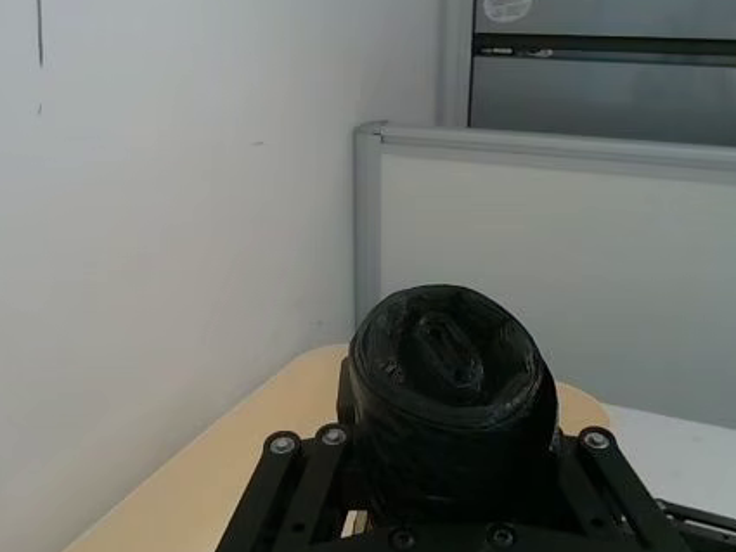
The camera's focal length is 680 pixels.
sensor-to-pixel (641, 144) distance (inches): 28.9
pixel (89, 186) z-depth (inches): 18.1
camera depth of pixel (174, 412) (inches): 22.9
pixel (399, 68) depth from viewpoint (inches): 39.2
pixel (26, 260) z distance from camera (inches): 16.7
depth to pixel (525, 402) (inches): 5.7
